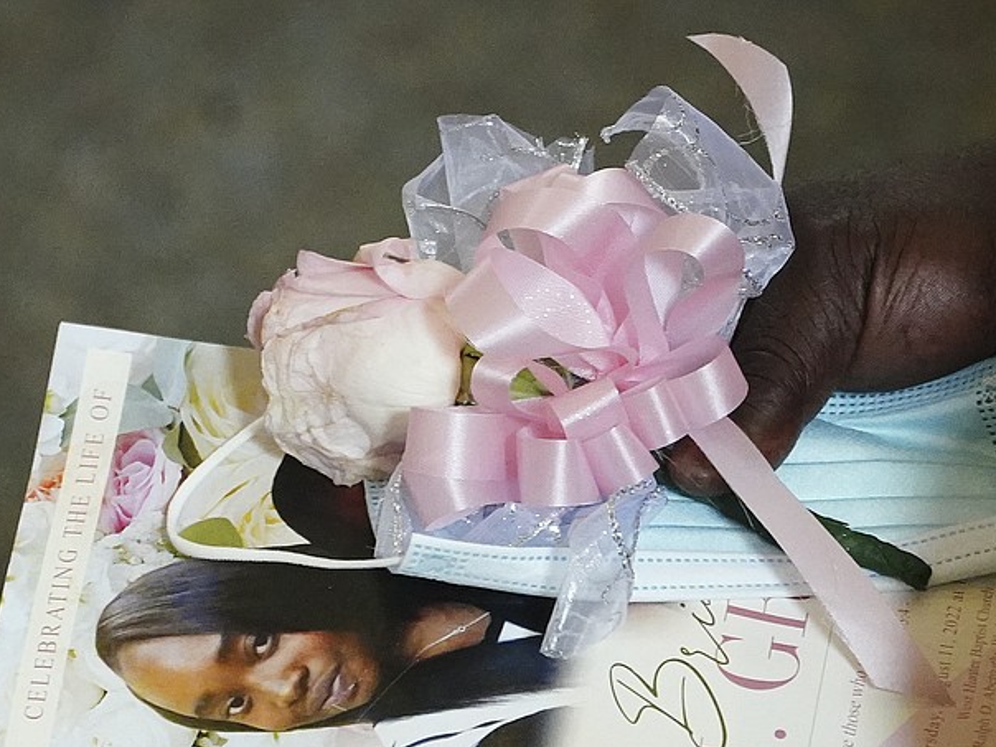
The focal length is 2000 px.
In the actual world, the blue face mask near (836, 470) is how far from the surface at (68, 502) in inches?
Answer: 7.6 in
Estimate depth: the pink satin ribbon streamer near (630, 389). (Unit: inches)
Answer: 18.1 in
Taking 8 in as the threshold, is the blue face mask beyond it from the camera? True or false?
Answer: true
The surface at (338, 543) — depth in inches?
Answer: 19.6 in
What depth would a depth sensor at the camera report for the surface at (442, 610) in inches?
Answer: 19.3 in
